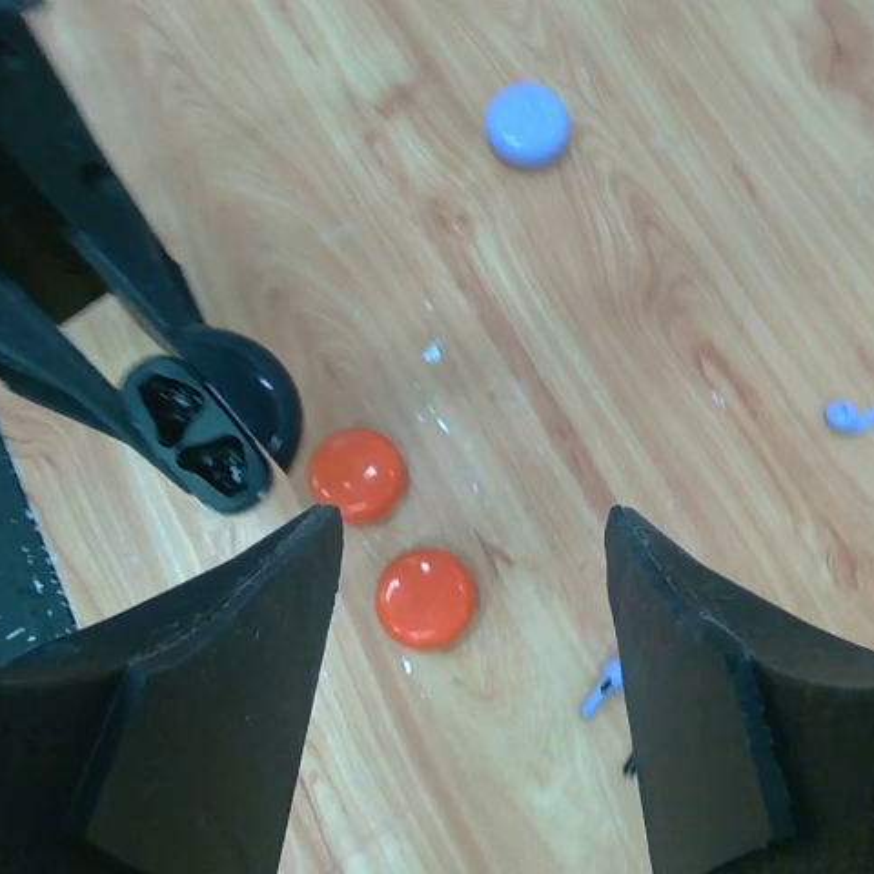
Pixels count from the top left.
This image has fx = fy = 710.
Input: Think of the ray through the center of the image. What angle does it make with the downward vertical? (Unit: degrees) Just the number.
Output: 14
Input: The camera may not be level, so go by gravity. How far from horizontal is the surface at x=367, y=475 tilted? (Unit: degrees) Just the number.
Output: 5
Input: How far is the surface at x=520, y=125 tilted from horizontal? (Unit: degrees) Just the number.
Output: 3
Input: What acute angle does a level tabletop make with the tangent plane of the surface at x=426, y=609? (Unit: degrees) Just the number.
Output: 0
